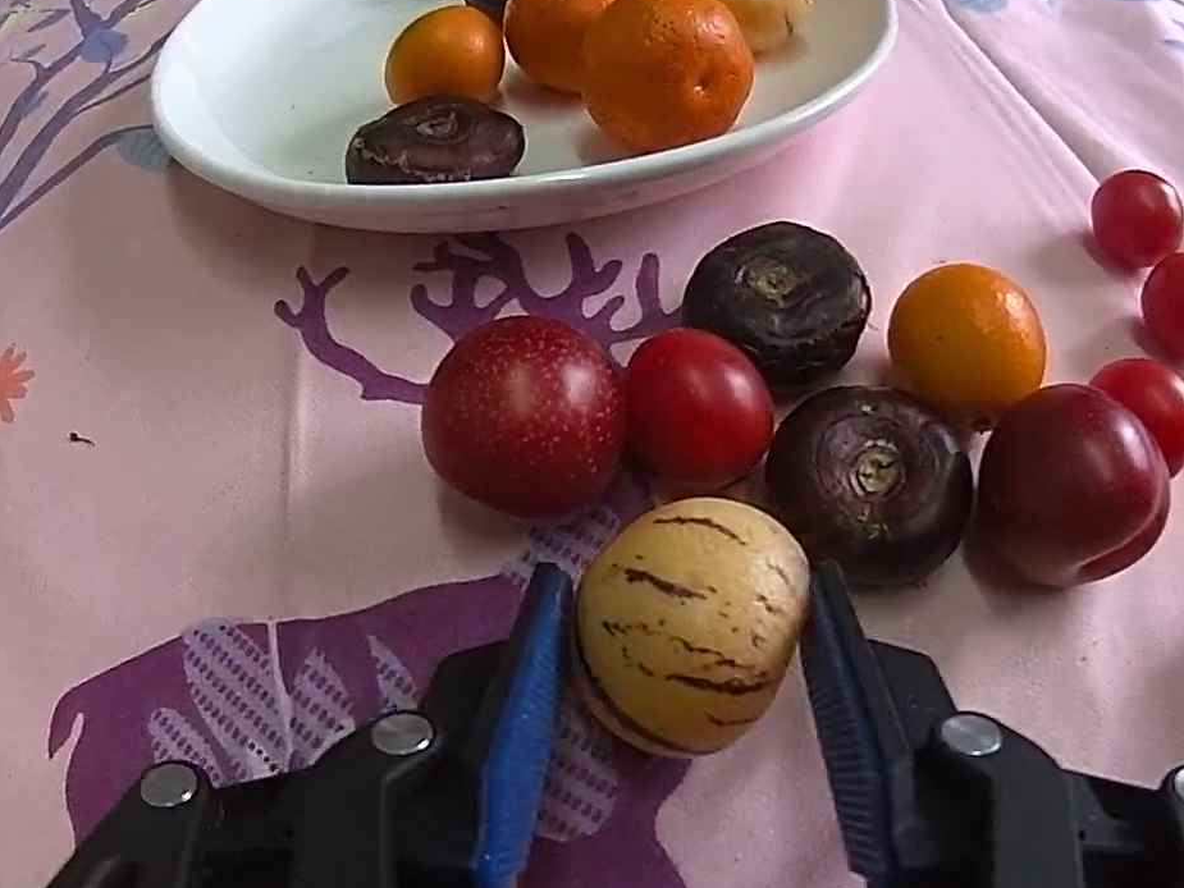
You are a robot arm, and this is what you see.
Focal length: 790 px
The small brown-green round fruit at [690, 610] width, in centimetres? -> roughly 3.2cm
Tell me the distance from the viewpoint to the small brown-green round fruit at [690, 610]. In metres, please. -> roughly 0.105m
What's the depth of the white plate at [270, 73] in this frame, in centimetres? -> roughly 24.0cm
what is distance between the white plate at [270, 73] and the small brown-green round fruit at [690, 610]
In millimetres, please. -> roughly 249mm
